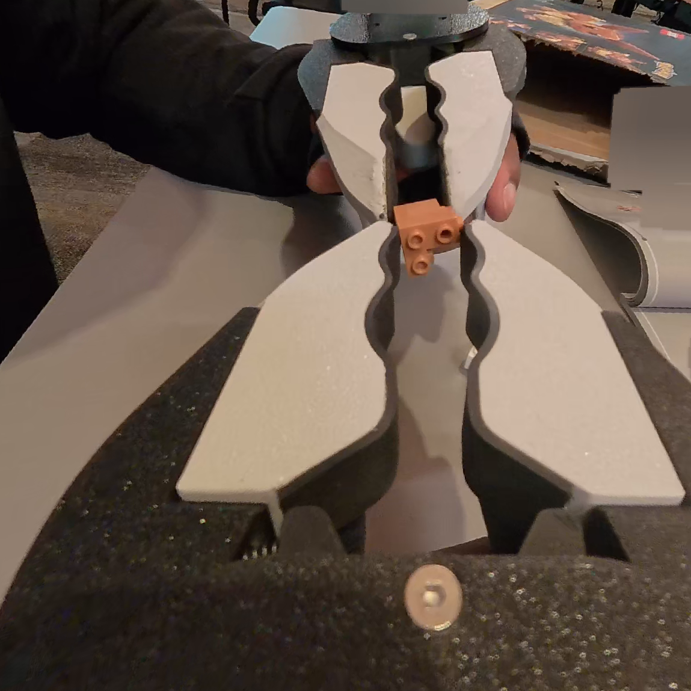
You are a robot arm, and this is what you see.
Prompt: Not the pixel distance, the real one: how far is the spot at pixel (523, 414) from the spot at pixel (431, 540)?
Options: 6.8 centimeters | 13.8 centimeters
Response: 13.8 centimeters

Prompt: Compute the depth of the spot at pixel (189, 133) in camera coordinates.
Options: 18.8 centimeters | 33.2 centimeters
Response: 33.2 centimeters

Prompt: Is it more than 70 centimeters from the camera to the spot at pixel (613, 281)?
Options: Yes | No
Response: No

Prompt: Verify: the spot at pixel (128, 341) has smaller depth from the camera than the spot at pixel (523, 414).
Options: No | Yes
Response: No

Prompt: what is distance of the spot at pixel (431, 540) to the camera
Options: 35.6 centimeters | 6.0 centimeters | 19.6 centimeters | 10.8 centimeters
Response: 19.6 centimeters

